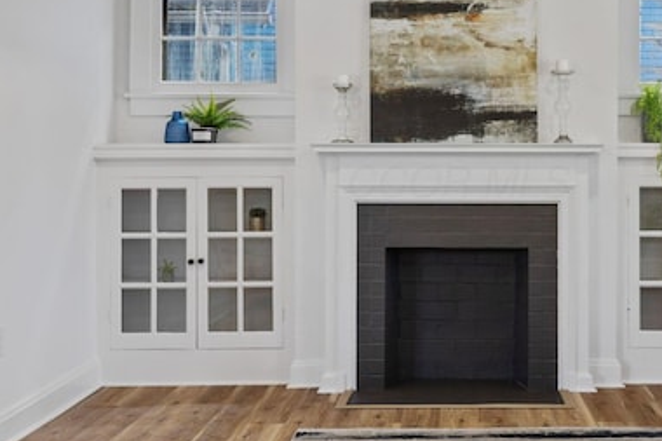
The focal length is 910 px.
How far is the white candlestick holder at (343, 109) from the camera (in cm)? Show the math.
Edges: (343, 74), (343, 143)
Actual span ≈ 37.3 cm
Span in pixels = 143 − 74 = 69 px
Depth = focal length × actual span / span in pixels = 910 × 37.3 / 69 = 491.9 cm
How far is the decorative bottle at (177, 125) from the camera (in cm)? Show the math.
Edges: (177, 110), (177, 143)
Actual span ≈ 19.0 cm
Span in pixels = 143 − 110 = 33 px
Depth = focal length × actual span / span in pixels = 910 × 19.0 / 33 = 523.9 cm
